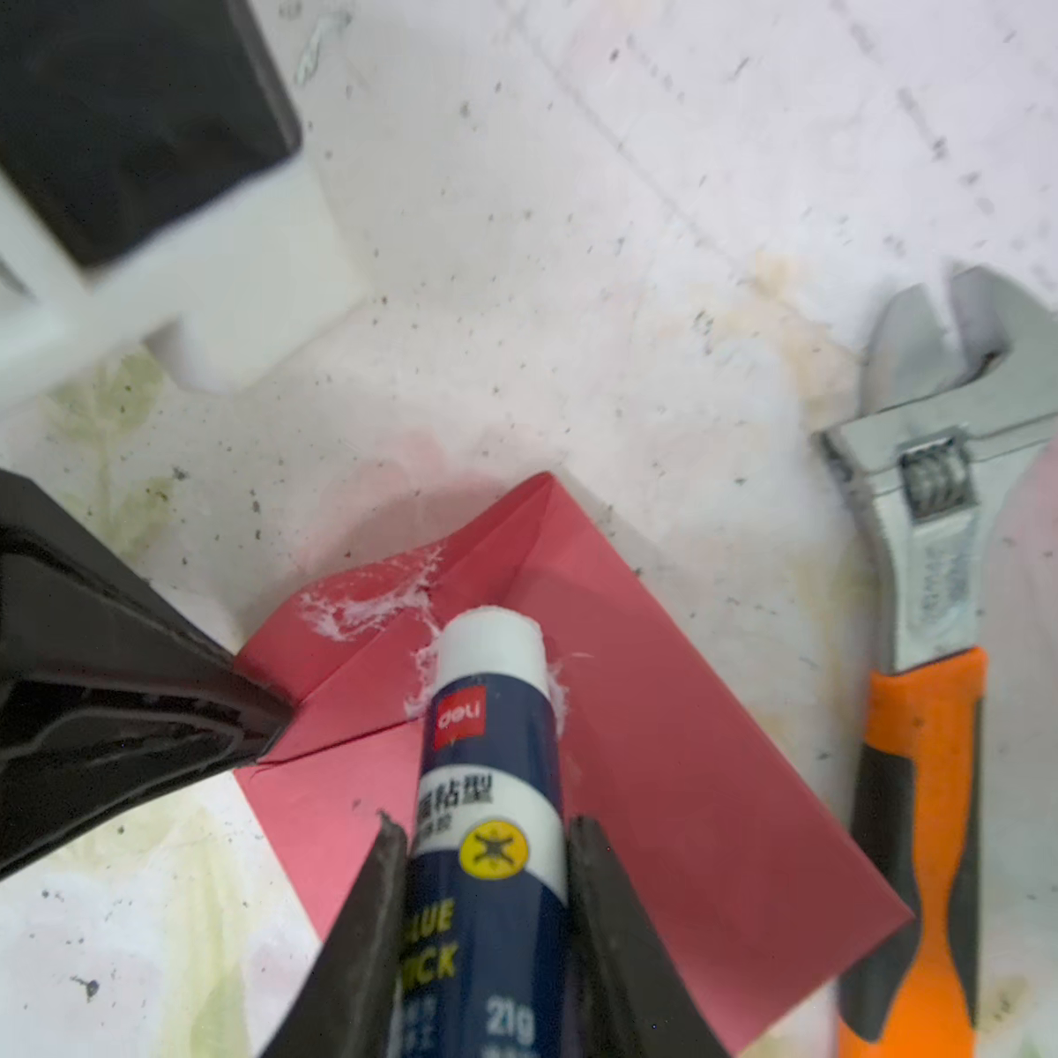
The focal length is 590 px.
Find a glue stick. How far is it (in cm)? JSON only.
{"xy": [484, 938], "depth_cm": 7.3}
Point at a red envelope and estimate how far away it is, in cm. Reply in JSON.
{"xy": [766, 897], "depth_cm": 12.6}
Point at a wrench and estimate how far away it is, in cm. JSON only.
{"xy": [966, 409], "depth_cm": 13.6}
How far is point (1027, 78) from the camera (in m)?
0.150
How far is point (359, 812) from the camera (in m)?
0.149
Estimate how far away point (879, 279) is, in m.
0.151
